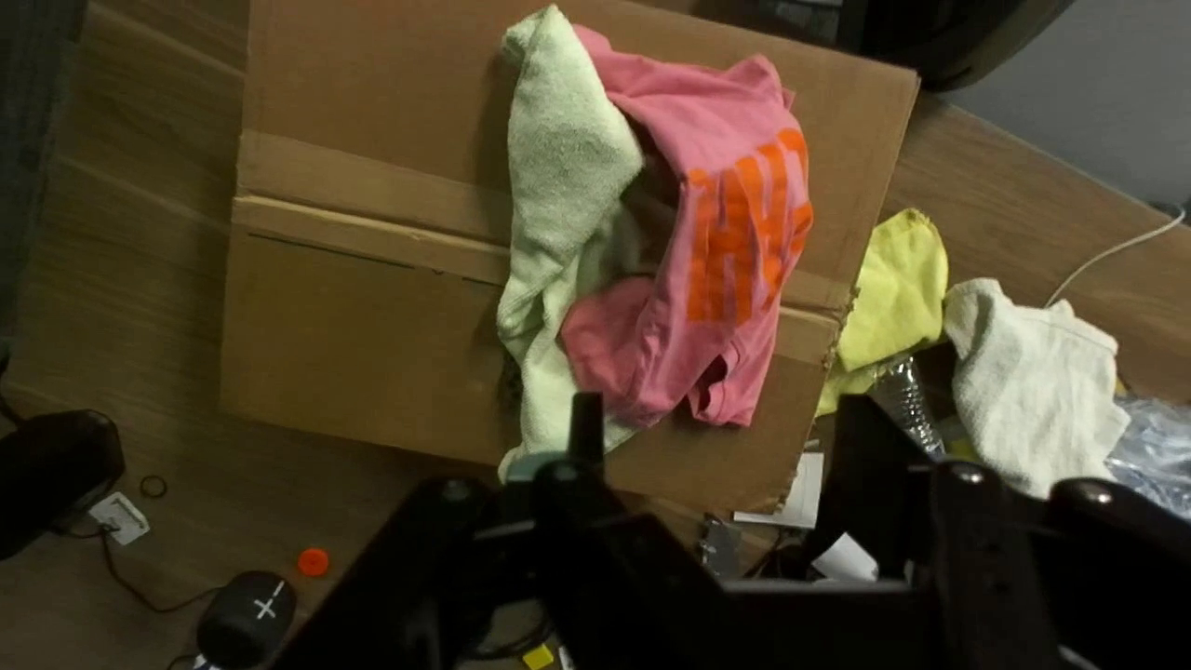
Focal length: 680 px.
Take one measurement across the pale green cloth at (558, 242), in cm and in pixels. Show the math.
Actual span ≈ 8.8 cm
Edge pixels: (511, 241), (638, 244)
Span in pixels = √((638 - 511)² + (244 - 241)²) = 127 px
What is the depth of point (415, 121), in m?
0.474
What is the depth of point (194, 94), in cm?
71.0
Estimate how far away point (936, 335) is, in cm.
75.6
